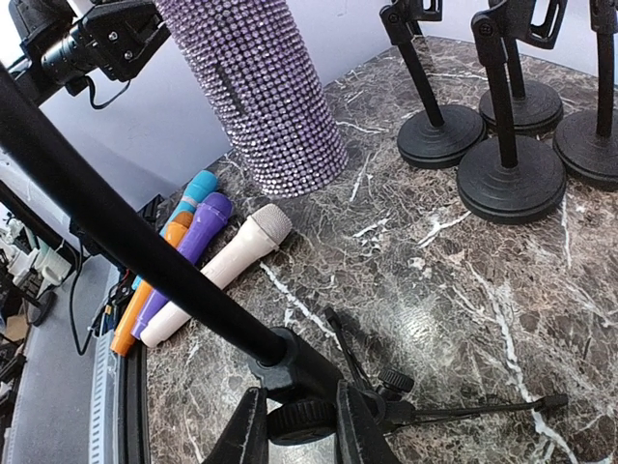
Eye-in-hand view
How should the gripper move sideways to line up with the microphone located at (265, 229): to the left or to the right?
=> left
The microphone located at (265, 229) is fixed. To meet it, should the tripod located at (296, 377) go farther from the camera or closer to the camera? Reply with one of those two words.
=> farther
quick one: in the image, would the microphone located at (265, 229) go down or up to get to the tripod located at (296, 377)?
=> down
